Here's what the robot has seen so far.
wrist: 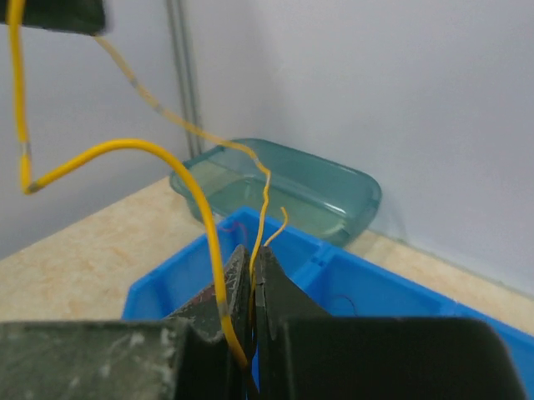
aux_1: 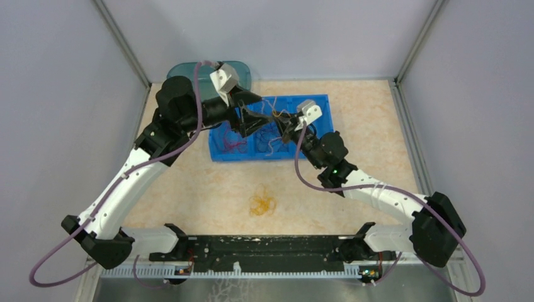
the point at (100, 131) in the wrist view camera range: 0.735 m
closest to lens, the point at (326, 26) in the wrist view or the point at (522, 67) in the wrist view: the point at (522, 67) in the wrist view
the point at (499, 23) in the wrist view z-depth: 0.440 m
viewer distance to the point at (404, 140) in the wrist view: 0.585 m
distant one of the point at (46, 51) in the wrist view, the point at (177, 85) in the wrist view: the point at (177, 85) in the wrist view
